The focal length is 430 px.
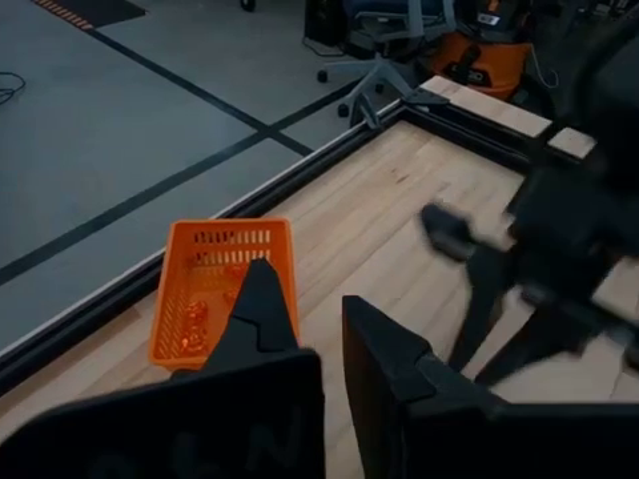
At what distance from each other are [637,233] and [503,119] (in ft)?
1.843

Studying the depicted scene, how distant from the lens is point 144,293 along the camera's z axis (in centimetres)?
42.4

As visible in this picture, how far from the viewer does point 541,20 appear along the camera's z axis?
275.7 cm

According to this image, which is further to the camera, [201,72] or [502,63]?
[201,72]

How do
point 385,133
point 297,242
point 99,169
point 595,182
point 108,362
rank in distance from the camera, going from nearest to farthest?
point 595,182
point 108,362
point 297,242
point 385,133
point 99,169

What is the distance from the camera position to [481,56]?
2339 millimetres

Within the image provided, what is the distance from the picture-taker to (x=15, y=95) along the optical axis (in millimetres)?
2291

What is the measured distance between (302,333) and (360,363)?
326mm

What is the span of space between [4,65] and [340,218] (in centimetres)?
289.6

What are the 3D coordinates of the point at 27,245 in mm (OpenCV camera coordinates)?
(-1073, 22, 1565)

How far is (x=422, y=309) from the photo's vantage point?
1.440 feet

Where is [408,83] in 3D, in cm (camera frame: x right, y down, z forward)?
(51.2, -90.6, 250.1)

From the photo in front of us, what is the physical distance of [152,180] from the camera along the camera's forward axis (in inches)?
74.41

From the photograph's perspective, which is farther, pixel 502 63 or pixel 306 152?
pixel 502 63

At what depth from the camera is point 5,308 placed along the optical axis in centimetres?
137.2

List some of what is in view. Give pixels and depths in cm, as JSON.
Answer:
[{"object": "orange tray", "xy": [216, 300], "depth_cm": 42.6}]

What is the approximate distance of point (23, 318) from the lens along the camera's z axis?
134.9cm

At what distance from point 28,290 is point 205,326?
53.13 inches
